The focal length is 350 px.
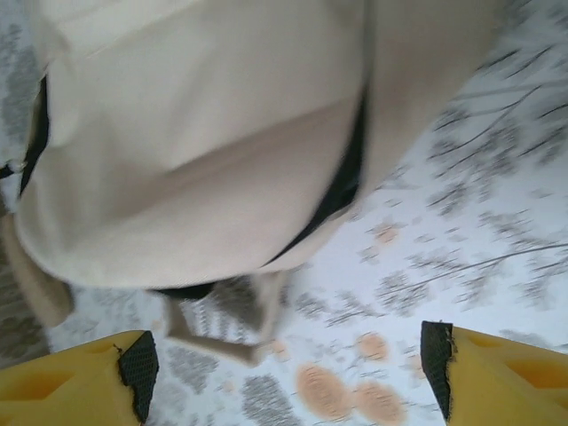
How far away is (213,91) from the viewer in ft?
0.584

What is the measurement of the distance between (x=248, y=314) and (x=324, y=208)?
136 millimetres

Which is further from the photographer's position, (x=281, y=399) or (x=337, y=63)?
(x=281, y=399)

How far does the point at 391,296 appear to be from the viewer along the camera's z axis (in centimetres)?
18.7

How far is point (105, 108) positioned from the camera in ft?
0.725

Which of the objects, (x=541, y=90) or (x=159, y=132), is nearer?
(x=541, y=90)

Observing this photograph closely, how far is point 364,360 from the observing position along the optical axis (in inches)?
8.08

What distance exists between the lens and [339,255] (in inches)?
7.89

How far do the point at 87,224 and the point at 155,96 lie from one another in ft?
0.271

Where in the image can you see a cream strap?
[213, 345]

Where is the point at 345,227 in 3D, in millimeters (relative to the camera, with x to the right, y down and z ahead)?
(33, 8, 194)

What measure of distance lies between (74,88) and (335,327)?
0.236 meters

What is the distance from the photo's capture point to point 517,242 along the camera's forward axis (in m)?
0.148

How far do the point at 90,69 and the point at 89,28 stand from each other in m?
0.025

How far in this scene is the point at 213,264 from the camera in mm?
165

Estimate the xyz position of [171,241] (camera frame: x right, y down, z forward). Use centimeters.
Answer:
(-5.6, 1.4, 16.8)

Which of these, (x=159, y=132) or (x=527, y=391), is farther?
(x=159, y=132)

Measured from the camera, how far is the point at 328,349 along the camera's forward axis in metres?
0.219
